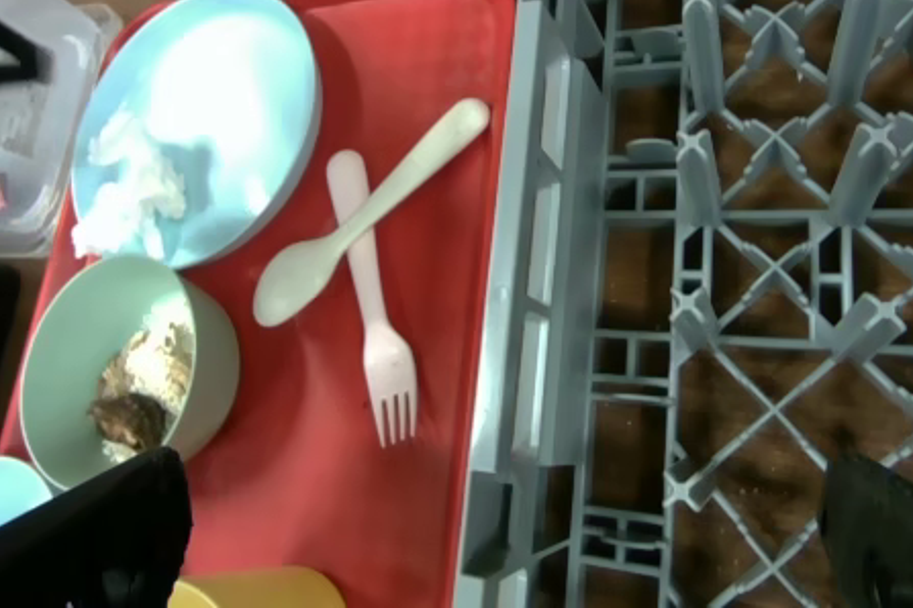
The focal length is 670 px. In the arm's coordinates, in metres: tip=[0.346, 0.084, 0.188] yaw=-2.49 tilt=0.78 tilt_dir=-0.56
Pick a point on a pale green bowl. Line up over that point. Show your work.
Pale green bowl: at (99, 309)
Where the gripper would land: (656, 455)
Gap right in the image ≈ -0.293 m
Gap up in the image ≈ 0.070 m
Image right, in the arm's axes = (cos(yaw), sin(yaw)) = (cos(-2.49), sin(-2.49)) = (-0.795, -0.606)
Image up, in the arm's axes = (-sin(yaw), cos(yaw)) = (0.606, -0.795)
Move = gap right × image right + gap up × image up = -0.293 × (-0.795, -0.606) + 0.070 × (0.606, -0.795) = (0.275, 0.122) m
Target = tip + move = (0.346, 0.084) + (0.275, 0.122) = (0.621, 0.206) m
Distance to move = √(0.275² + 0.122²) = 0.301 m
Lined up before the move (within 0.02 m)? 0.301 ≥ 0.02, so no
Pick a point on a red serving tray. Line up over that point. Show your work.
Red serving tray: at (313, 498)
Where the gripper would land: (656, 455)
Gap right in the image ≈ -0.165 m
Gap up in the image ≈ -0.024 m
Image right, in the arm's axes = (cos(yaw), sin(yaw)) = (cos(-2.49), sin(-2.49)) = (-0.795, -0.606)
Image up, in the arm's axes = (-sin(yaw), cos(yaw)) = (0.606, -0.795)
Move = gap right × image right + gap up × image up = -0.165 × (-0.795, -0.606) + (-0.024) × (0.606, -0.795) = (0.117, 0.119) m
Target = tip + move = (0.346, 0.084) + (0.117, 0.119) = (0.463, 0.203) m
Distance to move = √(0.117² + 0.119²) = 0.167 m
Lined up before the move (within 0.02 m)? 0.167 ≥ 0.02, so no
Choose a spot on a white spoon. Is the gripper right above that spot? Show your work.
White spoon: at (299, 270)
Where the gripper would land: (656, 455)
Gap right in the image ≈ -0.166 m
Gap up in the image ≈ 0.084 m
Image right, in the arm's axes = (cos(yaw), sin(yaw)) = (cos(-2.49), sin(-2.49)) = (-0.795, -0.606)
Image up, in the arm's axes = (-sin(yaw), cos(yaw)) = (0.606, -0.795)
Move = gap right × image right + gap up × image up = -0.166 × (-0.795, -0.606) + 0.084 × (0.606, -0.795) = (0.183, 0.034) m
Target = tip + move = (0.346, 0.084) + (0.183, 0.034) = (0.529, 0.118) m
Distance to move = √(0.183² + 0.034²) = 0.186 m
Lined up (within 0.02 m)? 0.186 ≥ 0.02, so no
